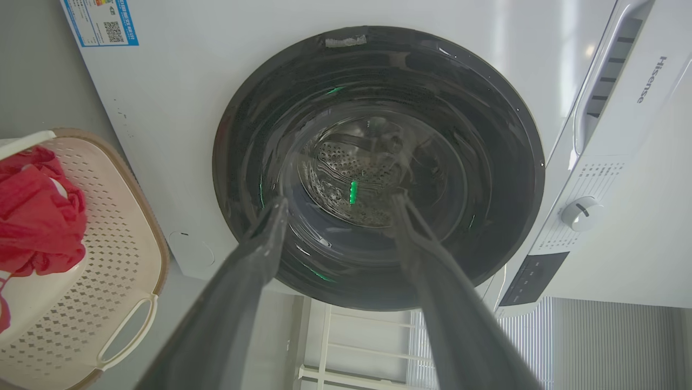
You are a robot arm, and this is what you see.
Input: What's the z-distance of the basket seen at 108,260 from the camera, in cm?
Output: 43.7 centimetres
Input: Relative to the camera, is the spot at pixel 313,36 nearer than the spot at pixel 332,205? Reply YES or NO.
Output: YES
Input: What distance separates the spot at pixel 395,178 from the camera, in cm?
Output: 48.3 centimetres
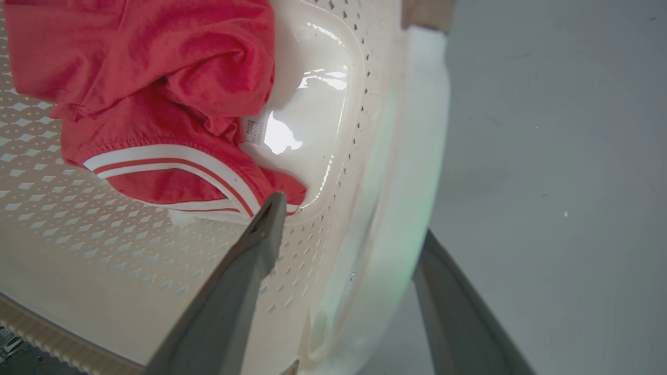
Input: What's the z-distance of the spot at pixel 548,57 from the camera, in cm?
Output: 17.4 centimetres
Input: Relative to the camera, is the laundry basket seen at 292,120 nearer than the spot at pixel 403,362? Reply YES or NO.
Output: YES
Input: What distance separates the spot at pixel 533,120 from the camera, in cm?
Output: 18.8 centimetres
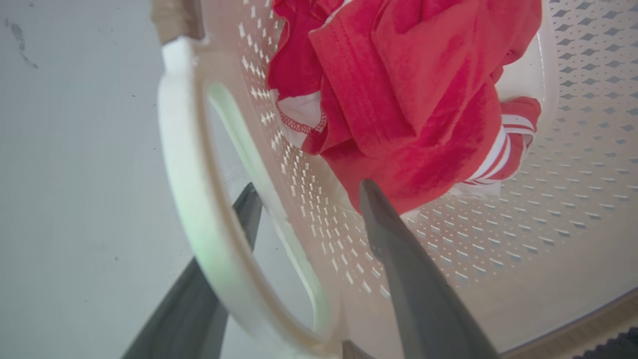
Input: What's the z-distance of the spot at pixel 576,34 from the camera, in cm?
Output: 20.3 centimetres
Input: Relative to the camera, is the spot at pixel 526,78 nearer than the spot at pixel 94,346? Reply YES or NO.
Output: YES
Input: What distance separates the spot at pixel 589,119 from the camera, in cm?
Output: 21.1 centimetres
